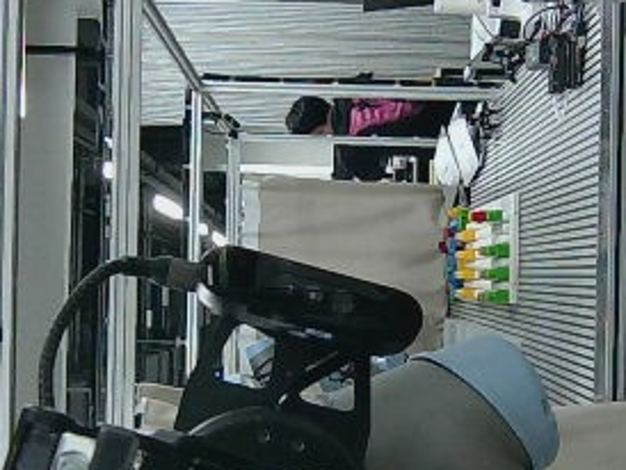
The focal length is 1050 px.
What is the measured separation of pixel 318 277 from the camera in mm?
396

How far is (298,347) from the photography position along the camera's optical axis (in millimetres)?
413

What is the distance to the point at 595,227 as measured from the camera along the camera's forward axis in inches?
80.63

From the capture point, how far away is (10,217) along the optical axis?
4.809 feet

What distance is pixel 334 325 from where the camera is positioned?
396 millimetres

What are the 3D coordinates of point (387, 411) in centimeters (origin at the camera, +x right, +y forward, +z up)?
(3.6, 50.2, -8.5)

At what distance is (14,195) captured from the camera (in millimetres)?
1482

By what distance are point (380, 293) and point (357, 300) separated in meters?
0.010

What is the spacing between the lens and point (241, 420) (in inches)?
14.55

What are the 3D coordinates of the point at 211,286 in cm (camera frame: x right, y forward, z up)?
(-3.8, 39.9, -2.0)

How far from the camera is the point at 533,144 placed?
2627 millimetres

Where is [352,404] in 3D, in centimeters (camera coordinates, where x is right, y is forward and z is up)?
(1.6, 42.1, -6.8)

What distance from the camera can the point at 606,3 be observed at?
200.9 centimetres
